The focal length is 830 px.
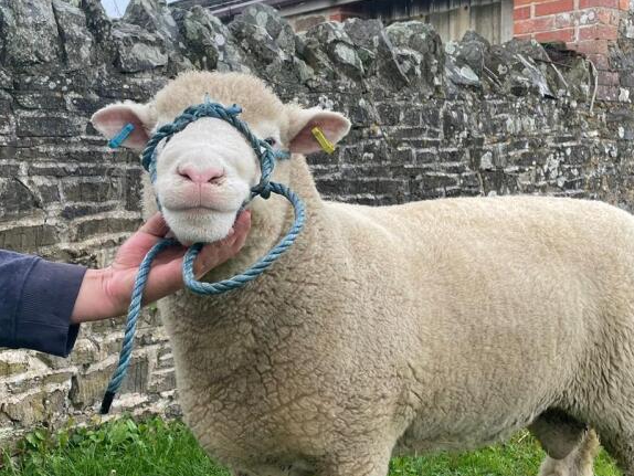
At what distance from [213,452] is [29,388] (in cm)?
162

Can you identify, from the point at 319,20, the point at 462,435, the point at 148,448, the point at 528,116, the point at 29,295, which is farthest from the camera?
the point at 319,20

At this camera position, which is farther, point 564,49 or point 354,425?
point 564,49

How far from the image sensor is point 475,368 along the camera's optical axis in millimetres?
2655

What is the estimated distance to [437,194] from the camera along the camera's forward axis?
567 cm

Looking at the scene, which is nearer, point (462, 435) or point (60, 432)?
point (462, 435)

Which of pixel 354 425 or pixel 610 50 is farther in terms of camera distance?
pixel 610 50

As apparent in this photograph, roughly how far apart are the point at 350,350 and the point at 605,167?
5.76 meters

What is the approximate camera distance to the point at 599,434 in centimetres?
316

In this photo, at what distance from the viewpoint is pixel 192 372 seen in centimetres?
236

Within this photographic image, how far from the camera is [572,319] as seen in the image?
2.93 meters

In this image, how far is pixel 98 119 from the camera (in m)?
2.25

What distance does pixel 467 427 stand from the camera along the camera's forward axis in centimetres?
274

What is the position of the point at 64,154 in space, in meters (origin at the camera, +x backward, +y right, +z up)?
(-3.79, -1.17, 0.39)

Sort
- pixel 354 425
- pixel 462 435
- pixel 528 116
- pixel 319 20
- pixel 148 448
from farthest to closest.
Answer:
pixel 319 20, pixel 528 116, pixel 148 448, pixel 462 435, pixel 354 425

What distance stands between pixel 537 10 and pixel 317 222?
5.81 meters

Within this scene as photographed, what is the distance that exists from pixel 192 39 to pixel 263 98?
88.9 inches

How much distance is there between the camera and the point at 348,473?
2346 mm

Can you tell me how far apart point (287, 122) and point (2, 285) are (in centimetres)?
99

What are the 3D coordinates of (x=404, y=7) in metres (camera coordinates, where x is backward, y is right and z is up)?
(-8.80, 0.91, 2.41)

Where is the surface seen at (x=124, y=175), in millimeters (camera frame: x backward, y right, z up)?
(-4031, -945, 308)

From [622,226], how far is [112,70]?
2377 mm

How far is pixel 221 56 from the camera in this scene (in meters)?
4.37
